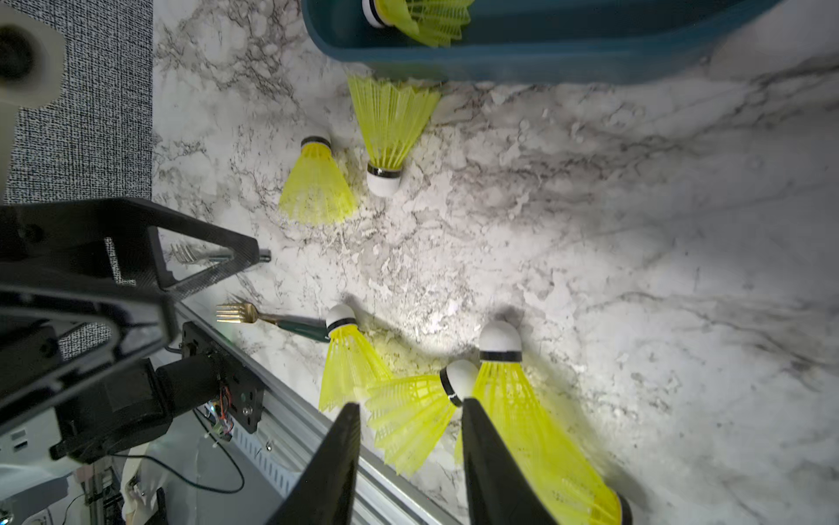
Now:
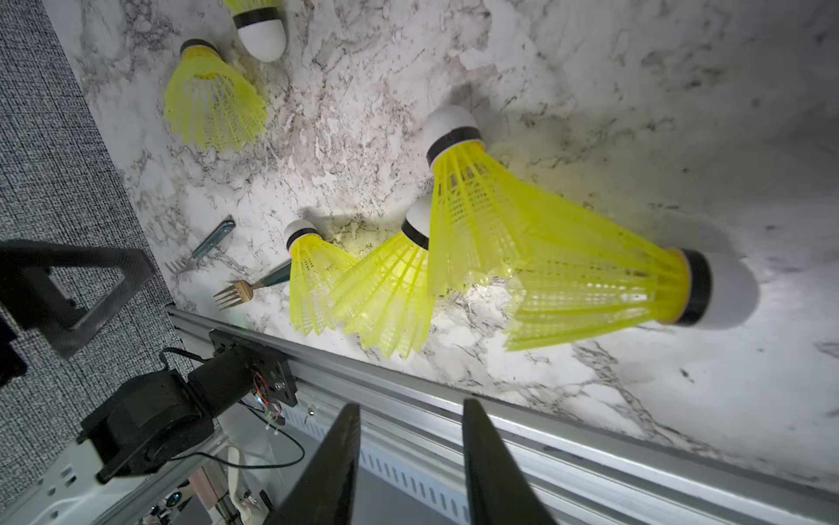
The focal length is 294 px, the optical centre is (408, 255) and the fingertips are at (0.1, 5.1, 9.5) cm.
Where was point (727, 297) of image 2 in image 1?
out of view
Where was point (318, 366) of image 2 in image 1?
[291, 408]
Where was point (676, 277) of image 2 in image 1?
[611, 517]
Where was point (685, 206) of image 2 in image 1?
[629, 465]
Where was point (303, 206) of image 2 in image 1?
[349, 292]
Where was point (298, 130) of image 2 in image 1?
[374, 243]
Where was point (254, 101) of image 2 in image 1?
[346, 199]
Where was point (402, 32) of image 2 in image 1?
[490, 249]
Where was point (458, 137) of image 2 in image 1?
[510, 357]
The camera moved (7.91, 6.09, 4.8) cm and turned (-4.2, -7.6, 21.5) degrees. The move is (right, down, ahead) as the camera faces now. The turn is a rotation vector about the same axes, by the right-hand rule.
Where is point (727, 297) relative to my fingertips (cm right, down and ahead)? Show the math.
Match in image 1: out of view, so can't triangulate
Estimated depth ≈ 9.5 cm
Right of the camera = (x - centre x) * depth / focal length = (727 - 408) * 9.5 / 294 = 10.3 cm
Down from the camera = (y - centre y) * depth / focal length = (297 - 255) * 9.5 / 294 = 1.4 cm
From the fingertips = (right, down, depth) - fingertips = (10.3, 1.4, 9.5) - (0.1, 5.1, 9.5) = (10.2, -3.7, 0.0) cm
Would the fingertips close on that exact spot? no
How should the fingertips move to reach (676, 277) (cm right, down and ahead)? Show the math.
Match in image 1: (611, 517)
Lens distortion: small, but non-square pixels can throw off triangulation
Estimated depth ≈ 9.6 cm
Right of the camera = (x - centre x) * depth / focal length = (676 - 408) * 9.6 / 294 = 8.8 cm
Down from the camera = (y - centre y) * depth / focal length = (277 - 255) * 9.6 / 294 = 0.7 cm
From the fingertips = (right, down, depth) - fingertips = (8.8, 0.7, 9.6) - (0.1, 5.1, 9.5) = (8.7, -4.4, 0.1) cm
Would the fingertips close on that exact spot? no
